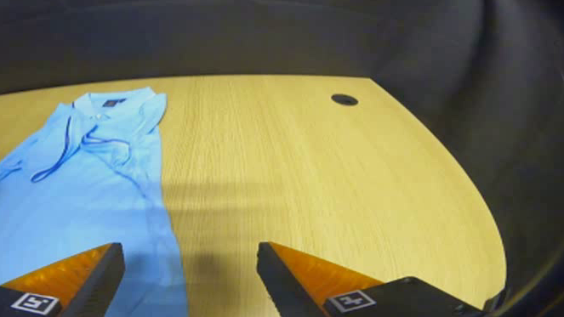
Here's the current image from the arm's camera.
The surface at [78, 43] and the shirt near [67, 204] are 42 cm apart.
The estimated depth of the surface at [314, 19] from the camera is 47 cm.
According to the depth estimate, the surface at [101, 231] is 22 cm from the camera.
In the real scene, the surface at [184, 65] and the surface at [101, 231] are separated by 45 cm, point to point.
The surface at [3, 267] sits 13 cm from the camera.
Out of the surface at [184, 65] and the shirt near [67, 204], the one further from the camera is the surface at [184, 65].
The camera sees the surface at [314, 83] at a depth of 60 cm.
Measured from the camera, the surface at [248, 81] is 56 cm away.
